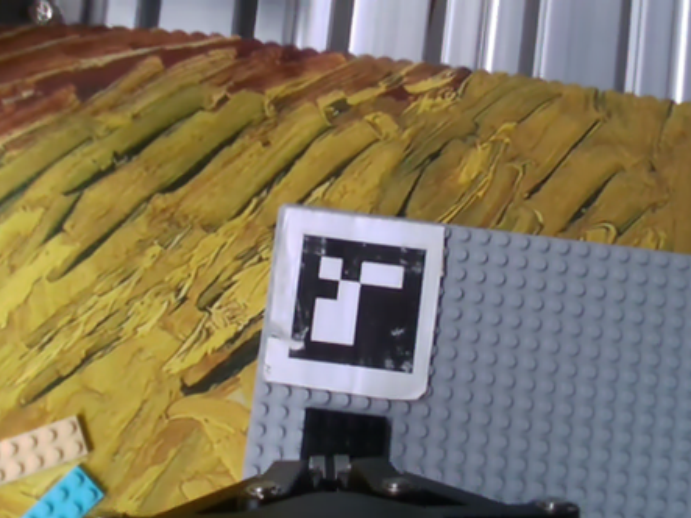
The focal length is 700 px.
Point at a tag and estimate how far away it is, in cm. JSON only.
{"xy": [354, 305], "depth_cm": 28.1}
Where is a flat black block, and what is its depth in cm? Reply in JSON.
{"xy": [347, 425], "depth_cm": 27.7}
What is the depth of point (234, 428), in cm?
28.0
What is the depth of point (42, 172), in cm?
28.7
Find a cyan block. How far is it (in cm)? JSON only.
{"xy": [58, 507], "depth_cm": 27.5}
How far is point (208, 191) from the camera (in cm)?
28.7
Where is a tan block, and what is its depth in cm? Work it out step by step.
Location: (24, 454)
Opposite edges: (17, 435), (30, 473)
Size in the image = sqrt((30 - 17)**2 + (473 - 435)**2) = 40 px
Actual size ~ 1.6 cm
Depth = focal length * actual size / size in the image = 700 * 1.6 / 40 = 28.0 cm
